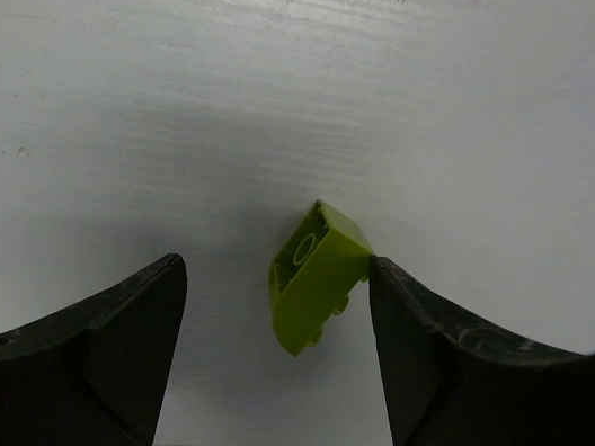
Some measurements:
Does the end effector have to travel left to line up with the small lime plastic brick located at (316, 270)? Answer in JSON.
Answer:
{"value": false}
